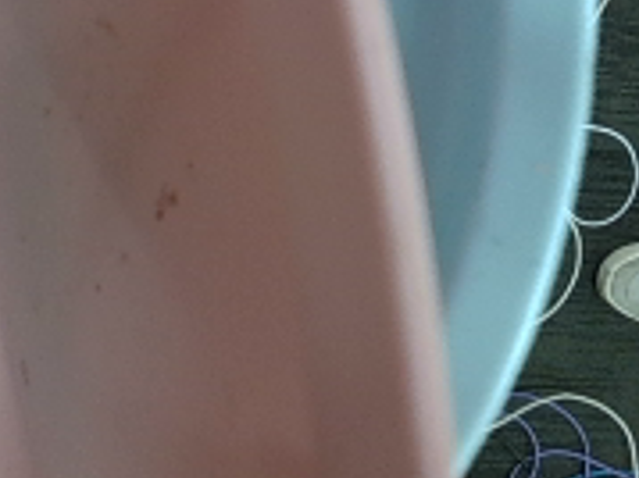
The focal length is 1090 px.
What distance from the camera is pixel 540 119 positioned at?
10.6 centimetres

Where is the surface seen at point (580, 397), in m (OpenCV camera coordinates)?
(0.332, 0.202, 1.446)

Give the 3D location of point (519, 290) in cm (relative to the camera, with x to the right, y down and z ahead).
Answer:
(1.9, 0.5, 10.8)

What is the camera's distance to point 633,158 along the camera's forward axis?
1.350 metres

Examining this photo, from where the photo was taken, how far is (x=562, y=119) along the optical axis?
105 millimetres

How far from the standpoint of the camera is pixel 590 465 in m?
1.491

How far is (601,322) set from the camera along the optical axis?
141.7 centimetres

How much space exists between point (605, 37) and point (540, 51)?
1.227 metres

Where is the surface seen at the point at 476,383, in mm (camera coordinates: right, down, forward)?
(16, 14, 112)

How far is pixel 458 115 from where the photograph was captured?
0.382 feet

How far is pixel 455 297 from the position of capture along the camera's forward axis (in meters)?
0.113

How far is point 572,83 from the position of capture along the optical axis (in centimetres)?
10.4

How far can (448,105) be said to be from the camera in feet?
0.389
